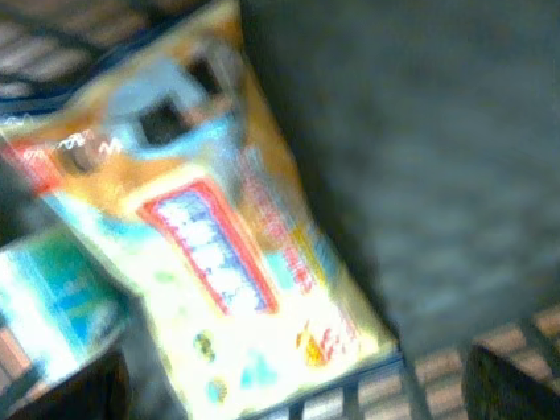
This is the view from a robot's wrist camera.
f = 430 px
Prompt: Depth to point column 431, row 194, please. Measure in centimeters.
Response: around 24.0 cm

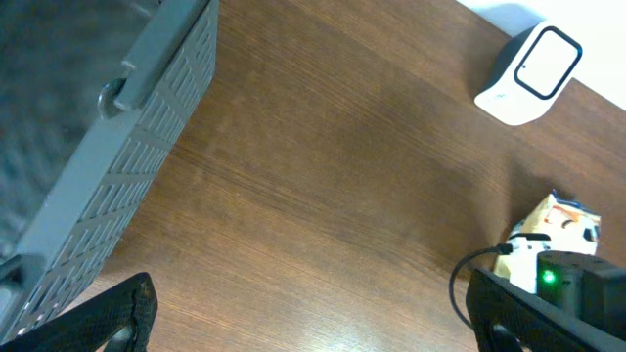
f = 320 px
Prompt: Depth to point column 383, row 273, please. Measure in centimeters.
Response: around 46.7 cm

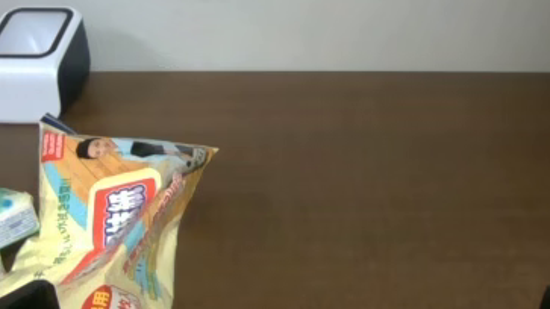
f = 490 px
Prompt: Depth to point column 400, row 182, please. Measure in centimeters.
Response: around 42.3 cm

